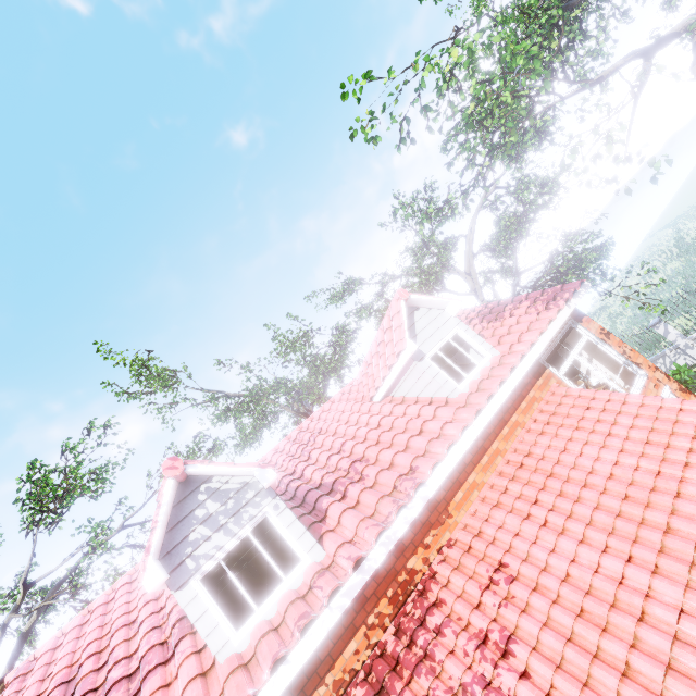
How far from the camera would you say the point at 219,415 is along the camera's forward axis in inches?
666

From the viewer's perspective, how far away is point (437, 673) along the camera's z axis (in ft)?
15.1

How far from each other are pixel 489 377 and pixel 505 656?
4.87m

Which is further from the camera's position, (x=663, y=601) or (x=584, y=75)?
(x=584, y=75)

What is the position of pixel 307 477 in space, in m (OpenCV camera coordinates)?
(-0.96, 3.06, 8.20)

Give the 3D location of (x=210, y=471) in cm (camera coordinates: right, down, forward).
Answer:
(-224, 201, 567)

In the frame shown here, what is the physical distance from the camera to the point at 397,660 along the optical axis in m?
4.93

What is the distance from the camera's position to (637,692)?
372 centimetres

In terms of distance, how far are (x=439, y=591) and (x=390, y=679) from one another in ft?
4.32

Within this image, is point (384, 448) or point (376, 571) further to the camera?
point (384, 448)

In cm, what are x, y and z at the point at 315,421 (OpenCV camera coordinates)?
(-103, 235, 1116)

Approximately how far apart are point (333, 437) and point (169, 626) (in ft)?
15.9

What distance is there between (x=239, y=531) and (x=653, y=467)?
684 centimetres

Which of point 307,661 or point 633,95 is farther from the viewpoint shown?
point 633,95

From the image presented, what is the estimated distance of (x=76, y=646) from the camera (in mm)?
7121

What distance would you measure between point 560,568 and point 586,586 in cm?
35

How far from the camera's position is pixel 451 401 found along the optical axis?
7.75 meters

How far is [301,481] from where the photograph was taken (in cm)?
820

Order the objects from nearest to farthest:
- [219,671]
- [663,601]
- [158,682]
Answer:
1. [663,601]
2. [219,671]
3. [158,682]

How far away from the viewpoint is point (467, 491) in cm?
666

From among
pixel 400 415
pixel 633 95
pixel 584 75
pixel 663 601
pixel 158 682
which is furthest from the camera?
pixel 584 75

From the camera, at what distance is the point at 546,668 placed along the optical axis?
418 cm

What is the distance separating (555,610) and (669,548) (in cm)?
179
